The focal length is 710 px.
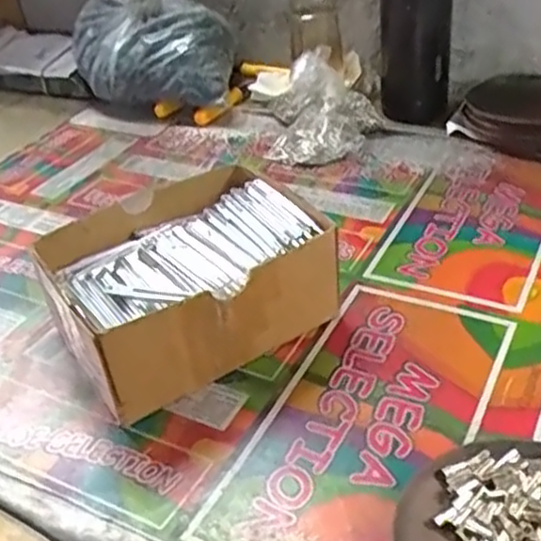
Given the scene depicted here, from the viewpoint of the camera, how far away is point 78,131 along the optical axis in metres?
0.708

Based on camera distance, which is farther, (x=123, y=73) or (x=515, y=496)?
(x=123, y=73)

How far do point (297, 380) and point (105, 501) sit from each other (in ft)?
0.418

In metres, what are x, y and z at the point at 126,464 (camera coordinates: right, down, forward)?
(-0.077, 0.103, 0.383)

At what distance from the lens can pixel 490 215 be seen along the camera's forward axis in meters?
0.543

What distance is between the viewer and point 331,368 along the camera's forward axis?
1.405 ft

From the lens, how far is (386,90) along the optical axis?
2.285 feet

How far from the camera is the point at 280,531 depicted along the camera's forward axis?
345 mm

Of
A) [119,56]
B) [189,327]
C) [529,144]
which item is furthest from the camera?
[119,56]

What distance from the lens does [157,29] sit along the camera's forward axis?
69.0cm

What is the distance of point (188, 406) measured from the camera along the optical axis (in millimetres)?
419

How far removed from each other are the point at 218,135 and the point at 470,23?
0.265 m

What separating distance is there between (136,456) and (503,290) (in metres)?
0.257

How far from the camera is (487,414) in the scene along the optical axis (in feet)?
1.289

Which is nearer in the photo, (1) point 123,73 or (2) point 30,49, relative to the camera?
(1) point 123,73

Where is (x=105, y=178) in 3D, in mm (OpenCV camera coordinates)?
(-149, -83, 641)

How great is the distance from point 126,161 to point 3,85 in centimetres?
27.1

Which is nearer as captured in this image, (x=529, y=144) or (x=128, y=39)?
(x=529, y=144)

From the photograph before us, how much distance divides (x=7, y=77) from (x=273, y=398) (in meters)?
0.593

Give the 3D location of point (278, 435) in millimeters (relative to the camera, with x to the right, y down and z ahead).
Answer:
(5, 90, 393)

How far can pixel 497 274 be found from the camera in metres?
0.485

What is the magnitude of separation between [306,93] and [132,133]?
0.176 meters

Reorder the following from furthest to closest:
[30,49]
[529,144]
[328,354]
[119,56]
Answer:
[30,49] → [119,56] → [529,144] → [328,354]
